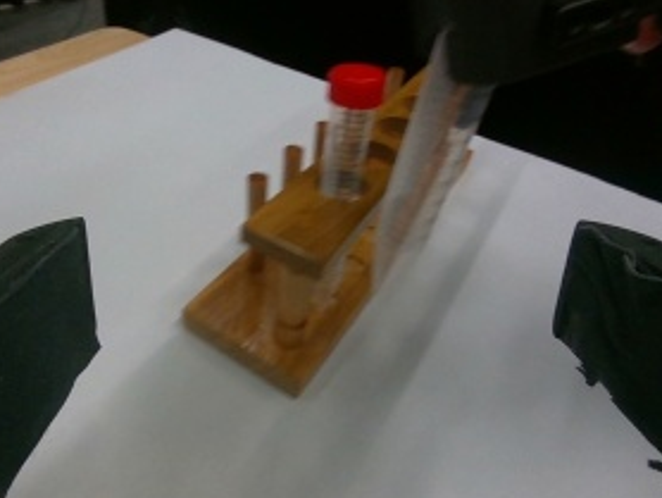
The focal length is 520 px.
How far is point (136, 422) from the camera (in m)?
0.217
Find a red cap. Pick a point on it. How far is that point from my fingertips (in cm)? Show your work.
Where the fingertips would meet: at (323, 254), depth ~ 11.2 cm
Red cap: at (356, 77), depth ~ 18.5 cm
Ahead = object depth - fingertip depth = 18.5 - 11.2 = 7.3 cm
Right of the fingertips ~ 1.9 cm
Down from the fingertips ~ -5.9 cm
Total distance = sqrt(ahead**2 + right**2 + down**2) = sqrt(7.3**2 + 1.9**2 + (-5.9)**2) = 9.6 cm
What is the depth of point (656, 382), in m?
0.067
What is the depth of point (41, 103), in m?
0.411
